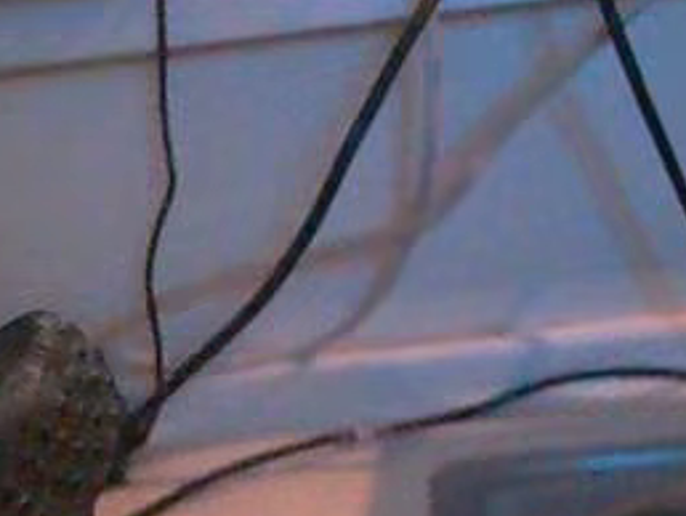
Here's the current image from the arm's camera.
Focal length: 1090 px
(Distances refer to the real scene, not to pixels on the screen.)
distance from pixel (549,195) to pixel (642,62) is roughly 0.074 m
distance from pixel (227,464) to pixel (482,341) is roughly 0.140 m
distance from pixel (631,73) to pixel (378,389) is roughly 0.203 m
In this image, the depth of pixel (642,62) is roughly 0.484 m.
